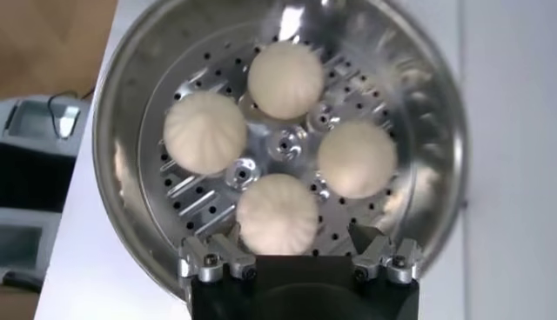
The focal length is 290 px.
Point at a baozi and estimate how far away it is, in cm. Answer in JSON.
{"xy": [277, 214], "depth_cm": 23.1}
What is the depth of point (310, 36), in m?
0.314
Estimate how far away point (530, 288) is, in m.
0.419
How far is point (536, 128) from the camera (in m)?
0.452
